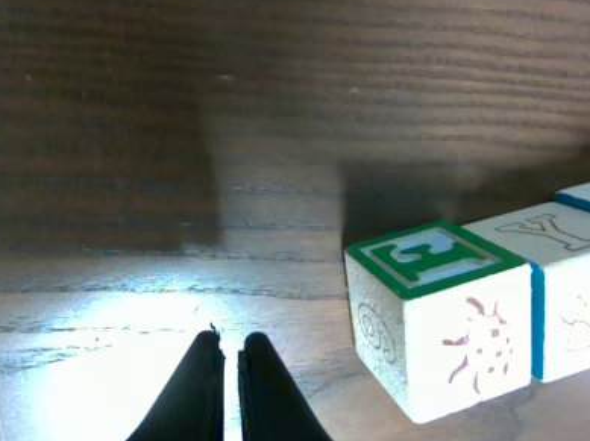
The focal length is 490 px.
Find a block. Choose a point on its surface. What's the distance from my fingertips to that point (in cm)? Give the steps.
Where the fingertips would meet: at (225, 358), depth ≈ 9.5 cm
Block: at (437, 284), depth ≈ 9.8 cm
Forward = object depth - fingertip depth = 9.8 - 9.5 = 0.3 cm
Right of the fingertips ≈ 4.2 cm
Down from the fingertips ≈ -1.4 cm
Total distance = √(forward² + right² + down²) = √(0.3² + 4.2² + (-1.4)²) = 4.4 cm
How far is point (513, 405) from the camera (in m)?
0.153
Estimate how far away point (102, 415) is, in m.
0.121
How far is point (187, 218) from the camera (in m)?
0.113
